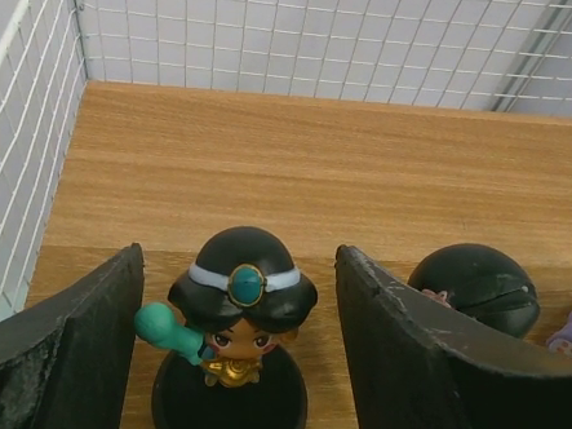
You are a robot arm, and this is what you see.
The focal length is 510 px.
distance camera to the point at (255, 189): 210 millimetres
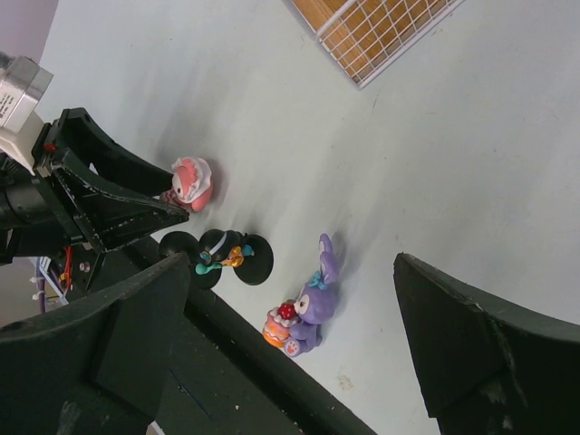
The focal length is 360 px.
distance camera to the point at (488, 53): 241 millimetres
